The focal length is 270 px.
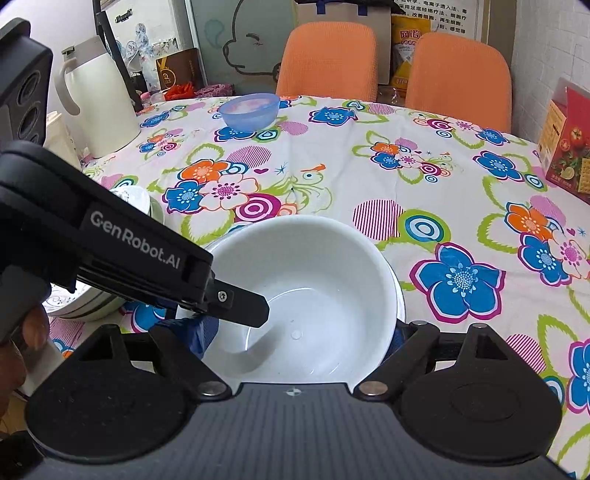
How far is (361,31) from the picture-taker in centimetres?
69.2

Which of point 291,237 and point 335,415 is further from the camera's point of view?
point 291,237

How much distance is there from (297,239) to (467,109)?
0.883 metres

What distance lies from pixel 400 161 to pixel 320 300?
0.827 ft

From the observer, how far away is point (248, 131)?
0.409 metres

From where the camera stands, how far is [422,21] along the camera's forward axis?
2.778 ft

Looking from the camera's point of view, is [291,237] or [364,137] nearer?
[291,237]

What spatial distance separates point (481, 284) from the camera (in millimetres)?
196

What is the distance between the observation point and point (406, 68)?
96.3 centimetres

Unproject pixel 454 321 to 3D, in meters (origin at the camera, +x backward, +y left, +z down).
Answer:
(-0.179, -0.122, 0.062)

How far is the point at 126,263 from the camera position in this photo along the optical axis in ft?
0.206

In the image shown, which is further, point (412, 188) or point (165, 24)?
point (165, 24)

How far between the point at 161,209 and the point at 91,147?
13.81 inches

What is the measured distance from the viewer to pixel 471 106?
67.7cm

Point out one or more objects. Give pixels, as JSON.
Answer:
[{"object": "blue plastic bowl", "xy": [249, 108]}]

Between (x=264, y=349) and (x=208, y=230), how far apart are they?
161mm

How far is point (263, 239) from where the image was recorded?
15.2 centimetres

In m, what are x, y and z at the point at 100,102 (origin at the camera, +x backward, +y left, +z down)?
(-0.383, 0.377, -0.268)
